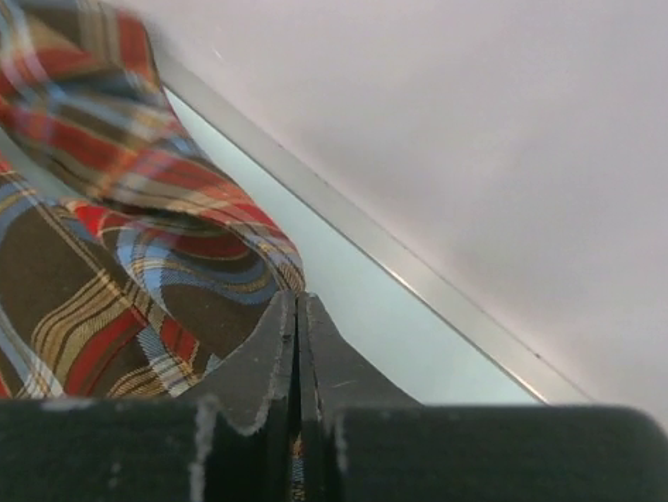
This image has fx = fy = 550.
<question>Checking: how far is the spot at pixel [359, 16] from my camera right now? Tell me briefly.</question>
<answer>275 millimeters or so.</answer>
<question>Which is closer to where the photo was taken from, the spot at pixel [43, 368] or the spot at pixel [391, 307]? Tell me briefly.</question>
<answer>The spot at pixel [43, 368] is in front.</answer>
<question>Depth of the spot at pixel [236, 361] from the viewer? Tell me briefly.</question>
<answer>I'd estimate 100 millimeters.</answer>
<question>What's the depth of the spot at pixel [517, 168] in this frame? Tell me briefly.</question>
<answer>Somewhere near 275 millimeters.</answer>
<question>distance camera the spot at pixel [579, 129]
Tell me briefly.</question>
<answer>242 millimeters or so.</answer>
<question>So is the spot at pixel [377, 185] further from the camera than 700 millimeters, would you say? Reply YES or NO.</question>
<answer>NO</answer>
